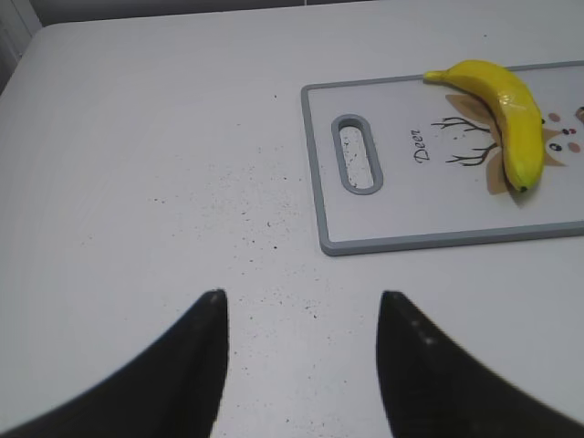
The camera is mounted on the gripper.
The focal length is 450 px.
The surface at [5, 16] and the board located at [401, 210] sit about 23.4 in from each other.
Of the surface at [51, 36] and the board located at [401, 210], the camera is farther from the surface at [51, 36].
The picture puts the surface at [422, 52] at a depth of 21.6 in.
The z-distance from the camera to the surface at [5, 16] is 24.1 in.
